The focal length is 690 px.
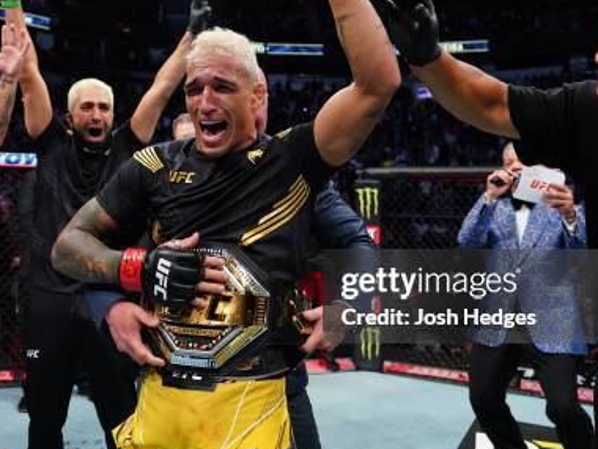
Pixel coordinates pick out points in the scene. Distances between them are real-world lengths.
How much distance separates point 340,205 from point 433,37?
0.95 meters

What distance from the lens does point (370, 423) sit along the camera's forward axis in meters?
5.10

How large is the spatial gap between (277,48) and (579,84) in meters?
22.7

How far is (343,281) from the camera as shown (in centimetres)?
252

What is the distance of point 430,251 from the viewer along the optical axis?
726 cm

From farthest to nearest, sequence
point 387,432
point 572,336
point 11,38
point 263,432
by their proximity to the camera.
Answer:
1. point 387,432
2. point 572,336
3. point 11,38
4. point 263,432

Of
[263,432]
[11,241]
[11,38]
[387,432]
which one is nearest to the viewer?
[263,432]

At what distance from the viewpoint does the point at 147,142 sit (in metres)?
3.14

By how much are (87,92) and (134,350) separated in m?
1.82

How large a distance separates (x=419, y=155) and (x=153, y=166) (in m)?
20.5

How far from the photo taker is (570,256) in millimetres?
3630

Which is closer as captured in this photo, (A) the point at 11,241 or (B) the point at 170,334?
(B) the point at 170,334

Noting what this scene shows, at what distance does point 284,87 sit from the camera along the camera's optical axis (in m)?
24.1

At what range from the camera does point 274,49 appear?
77.5 ft

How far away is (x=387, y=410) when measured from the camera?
5416 millimetres

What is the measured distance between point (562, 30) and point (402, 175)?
16802 millimetres

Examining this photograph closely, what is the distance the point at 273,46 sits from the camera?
23.6m

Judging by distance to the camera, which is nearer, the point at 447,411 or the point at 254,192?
the point at 254,192

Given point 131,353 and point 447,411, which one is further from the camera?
point 447,411

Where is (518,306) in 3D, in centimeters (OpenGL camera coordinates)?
(113, -42, -375)

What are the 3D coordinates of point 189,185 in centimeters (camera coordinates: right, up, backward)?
(-29, 10, -179)

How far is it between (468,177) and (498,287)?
8.18 ft

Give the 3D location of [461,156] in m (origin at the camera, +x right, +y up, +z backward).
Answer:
(4.77, 2.01, -20.85)
